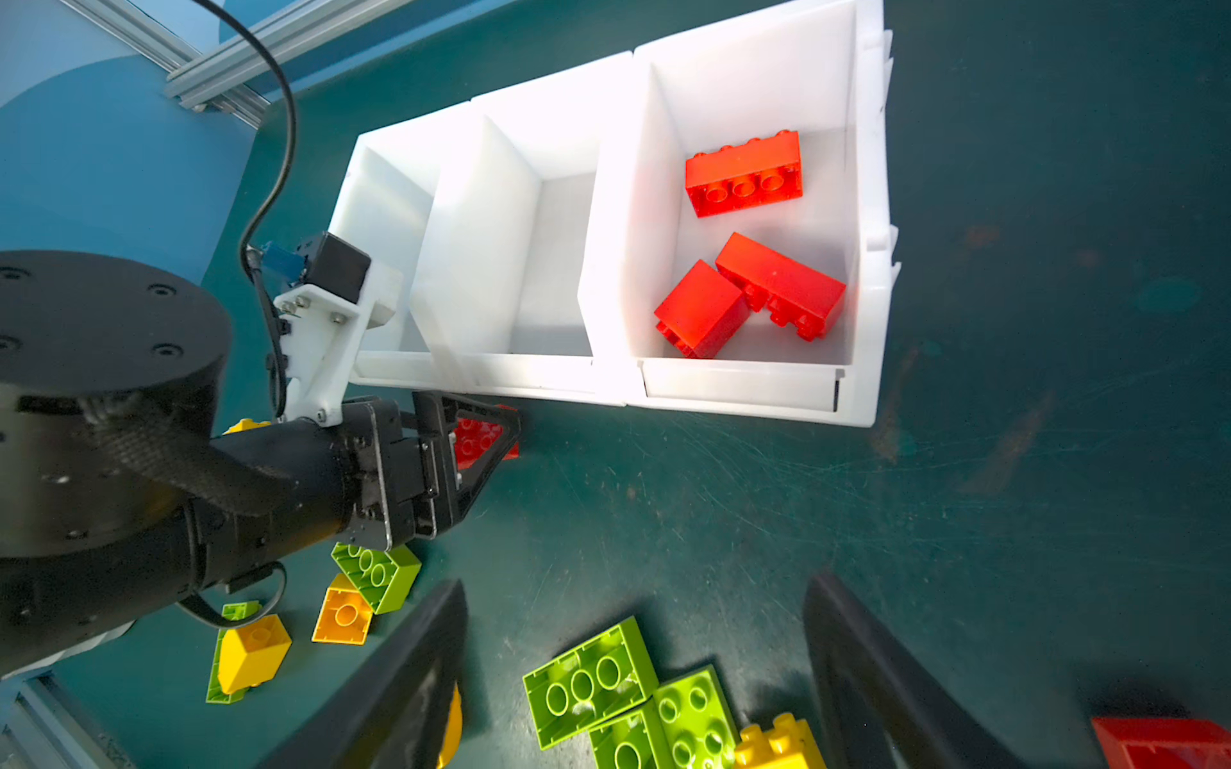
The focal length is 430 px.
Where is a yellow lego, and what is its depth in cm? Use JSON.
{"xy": [254, 644], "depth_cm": 32.0}
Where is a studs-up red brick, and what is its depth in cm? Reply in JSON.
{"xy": [750, 174], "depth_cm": 24.6}
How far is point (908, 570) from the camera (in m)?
0.192
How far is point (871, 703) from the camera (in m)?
0.070
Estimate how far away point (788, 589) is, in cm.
21.0
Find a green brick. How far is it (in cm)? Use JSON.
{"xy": [600, 679], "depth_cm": 21.4}
